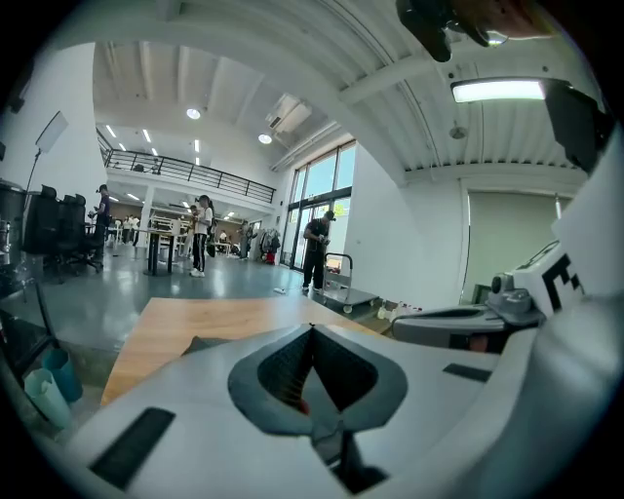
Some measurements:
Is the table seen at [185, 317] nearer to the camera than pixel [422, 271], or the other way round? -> It's the table seen at [185, 317].
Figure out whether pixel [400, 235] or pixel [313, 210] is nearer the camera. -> The nearer one is pixel [400, 235].
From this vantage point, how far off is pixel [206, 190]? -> I'd say 4.92 meters.
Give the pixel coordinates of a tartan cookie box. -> I don't see the tartan cookie box anywhere in the frame.
